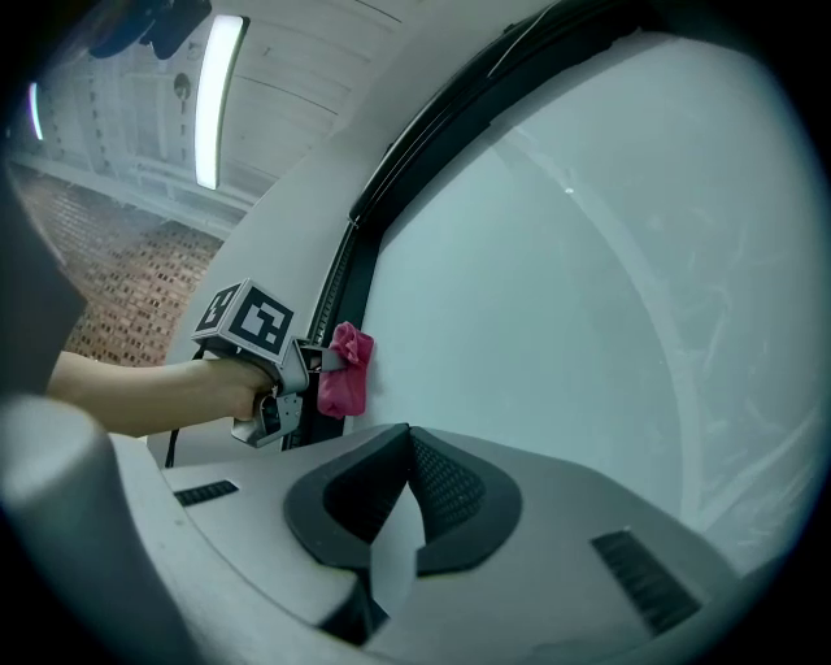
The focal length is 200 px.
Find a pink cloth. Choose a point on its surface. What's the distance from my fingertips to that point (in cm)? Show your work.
Where the fingertips would meet: at (399, 421), depth ≈ 10.7 cm
Pink cloth: at (342, 391), depth ≈ 26.3 cm
Ahead = object depth - fingertip depth = 26.3 - 10.7 = 15.6 cm
Right of the fingertips ≈ -9.2 cm
Down from the fingertips ≈ 3.5 cm
Straight-line distance = √(ahead² + right² + down²) = √(15.6² + (-9.2)² + 3.5²) = 18.4 cm
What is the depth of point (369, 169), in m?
0.75
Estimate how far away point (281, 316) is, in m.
0.18
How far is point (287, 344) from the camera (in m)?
0.18
